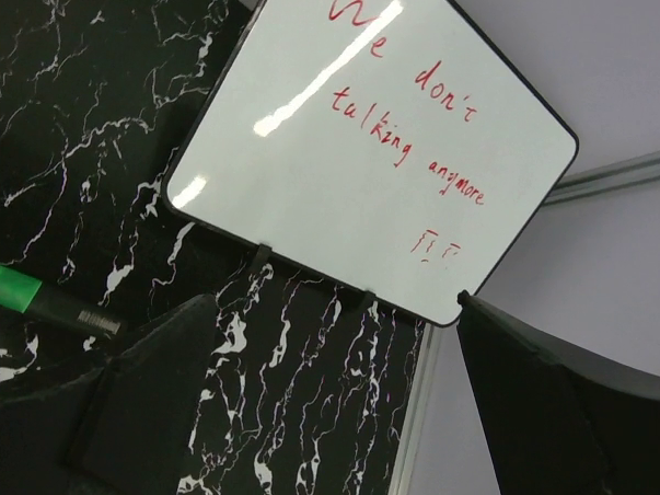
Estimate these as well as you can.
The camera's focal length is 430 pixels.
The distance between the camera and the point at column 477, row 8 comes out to 42 centimetres.
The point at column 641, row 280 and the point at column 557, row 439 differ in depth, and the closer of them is the point at column 557, row 439.
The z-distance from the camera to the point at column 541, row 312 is 56 centimetres.
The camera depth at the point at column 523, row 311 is 58 centimetres.
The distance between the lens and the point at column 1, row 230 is 34 centimetres.
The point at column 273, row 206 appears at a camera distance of 42 centimetres.
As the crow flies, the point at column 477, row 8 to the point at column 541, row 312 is 38 centimetres.
